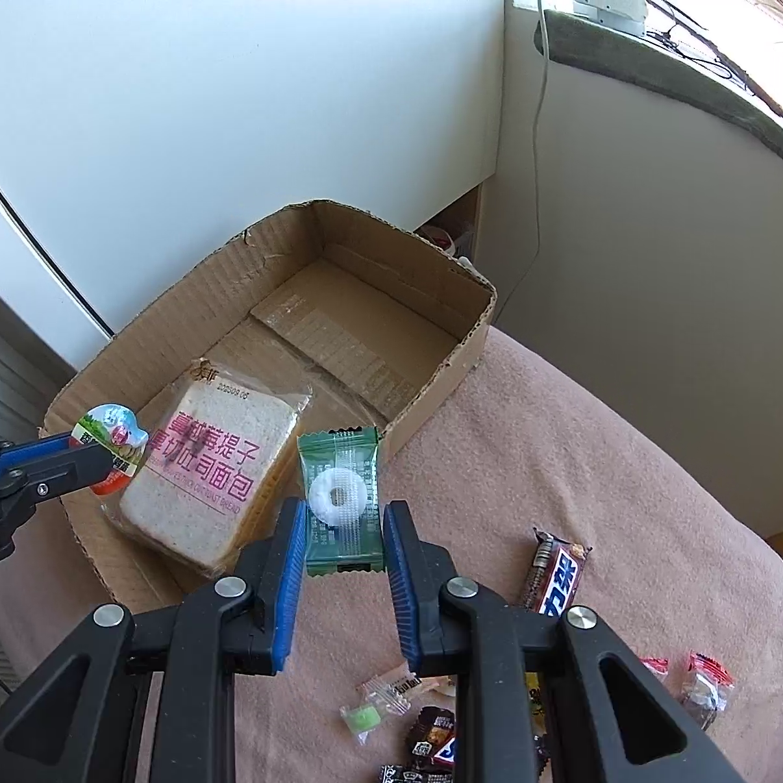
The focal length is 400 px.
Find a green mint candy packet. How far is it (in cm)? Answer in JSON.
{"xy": [339, 461], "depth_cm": 12.3}
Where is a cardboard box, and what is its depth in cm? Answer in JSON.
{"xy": [324, 294], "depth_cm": 29.3}
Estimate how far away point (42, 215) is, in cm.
18.2
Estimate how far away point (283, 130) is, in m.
0.276
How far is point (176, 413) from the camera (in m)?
0.219
